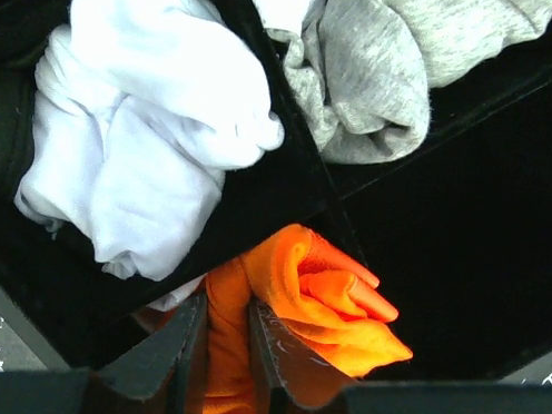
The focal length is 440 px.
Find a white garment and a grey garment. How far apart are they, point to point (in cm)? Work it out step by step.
White garment: at (151, 106), depth ≈ 11.8 cm
Grey garment: at (386, 40), depth ≈ 10.6 cm
Gap across the image ≈ 6.1 cm
Depth gap = 11.8 − 10.6 = 1.2 cm
Straight-line distance = √(gap across the image² + depth gap²) = √(6.1² + 1.2²) = 6.2 cm
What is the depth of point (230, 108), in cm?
11.3
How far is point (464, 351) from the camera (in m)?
0.150
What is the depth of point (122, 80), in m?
0.108
